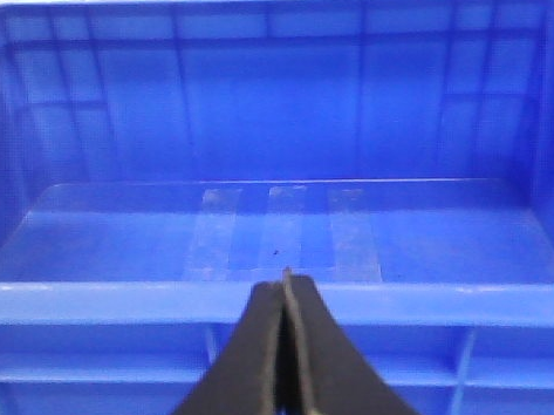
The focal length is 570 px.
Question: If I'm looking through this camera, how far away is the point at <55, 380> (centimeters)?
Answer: approx. 17.6 centimeters

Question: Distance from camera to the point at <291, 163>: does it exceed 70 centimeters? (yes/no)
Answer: no

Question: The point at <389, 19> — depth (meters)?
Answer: approx. 0.397 meters

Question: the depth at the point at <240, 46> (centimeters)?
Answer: approx. 41.2 centimeters

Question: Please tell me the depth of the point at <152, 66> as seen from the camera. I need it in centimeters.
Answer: approx. 42.4 centimeters

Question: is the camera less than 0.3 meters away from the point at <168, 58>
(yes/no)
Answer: no

